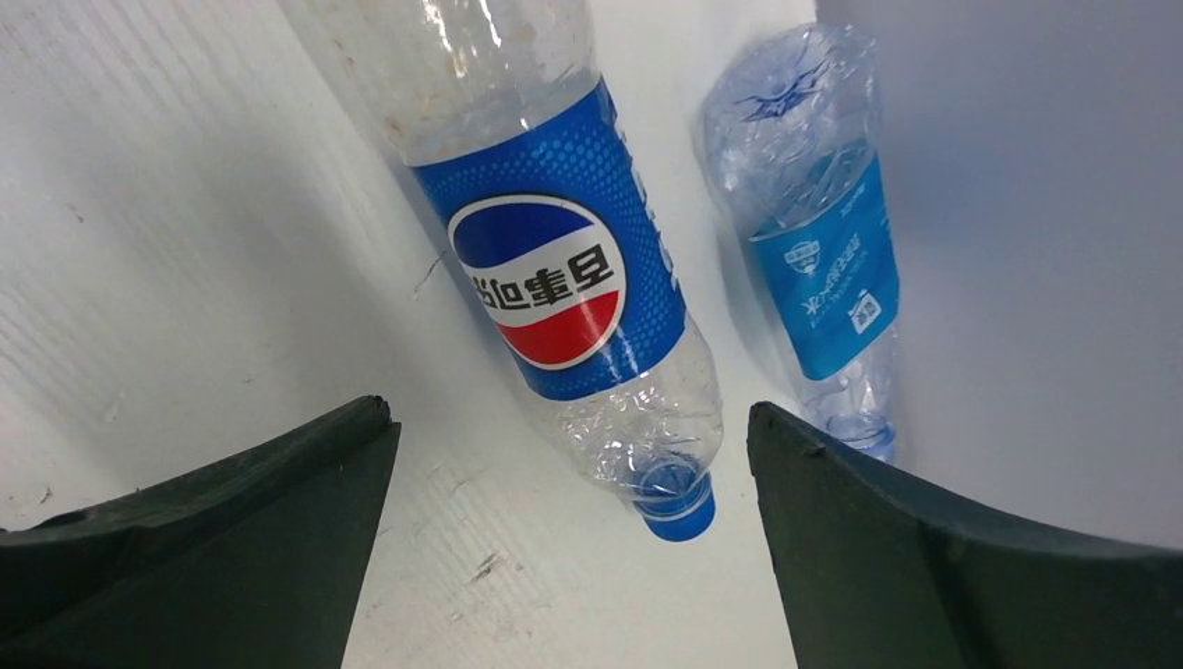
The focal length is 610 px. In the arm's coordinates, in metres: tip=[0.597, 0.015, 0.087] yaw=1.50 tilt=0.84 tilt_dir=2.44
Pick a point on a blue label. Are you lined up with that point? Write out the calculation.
Blue label: pixel (540, 198)
Going straight down, the gripper lands at: (466, 351)
Error right in the picture ≈ -0.003 m
Error up in the picture ≈ 0.051 m
Picture right, in the arm's axes = (cos(yaw), sin(yaw)) = (cos(1.50), sin(1.50)) = (0.071, 0.997)
Picture up, in the arm's axes = (-sin(yaw), cos(yaw)) = (-0.997, 0.071)
Move = error right × picture right + error up × picture up = -0.003 × (0.071, 0.997) + 0.051 × (-0.997, 0.071) = (-0.051, 0.001) m
Target = tip + move = (0.597, 0.015) + (-0.051, 0.001) = (0.546, 0.016) m
Distance to move = √((-0.051)² + 0.001²) = 0.051 m
Lined up (within 0.02 m)? 0.051 ≥ 0.02, so no
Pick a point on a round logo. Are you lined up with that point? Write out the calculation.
Round logo: pixel (536, 247)
Going straight down, the gripper lands at: (466, 351)
Error right in the picture ≈ -0.002 m
Error up in the picture ≈ 0.039 m
Picture right, in the arm's axes = (cos(yaw), sin(yaw)) = (cos(1.50), sin(1.50)) = (0.071, 0.997)
Picture up, in the arm's axes = (-sin(yaw), cos(yaw)) = (-0.997, 0.071)
Move = error right × picture right + error up × picture up = -0.002 × (0.071, 0.997) + 0.039 × (-0.997, 0.071) = (-0.039, 0.001) m
Target = tip + move = (0.597, 0.015) + (-0.039, 0.001) = (0.558, 0.016) m
Distance to move = √((-0.039)² + 0.001²) = 0.039 m
Lined up (within 0.02 m)? 0.039 ≥ 0.02, so no
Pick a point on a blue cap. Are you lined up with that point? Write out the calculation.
Blue cap: pixel (675, 509)
Going straight down, the gripper lands at: (466, 351)
Error right in the picture ≈ 0.065 m
Error up in the picture ≈ -0.062 m
Picture right, in the arm's axes = (cos(yaw), sin(yaw)) = (cos(1.50), sin(1.50)) = (0.071, 0.997)
Picture up, in the arm's axes = (-sin(yaw), cos(yaw)) = (-0.997, 0.071)
Move = error right × picture right + error up × picture up = 0.065 × (0.071, 0.997) + (-0.062) × (-0.997, 0.071) = (0.066, 0.060) m
Target = tip + move = (0.597, 0.015) + (0.066, 0.060) = (0.663, 0.075) m
Distance to move = √(0.066² + 0.060²) = 0.089 m
Lined up (within 0.02 m)? 0.089 ≥ 0.02, so no
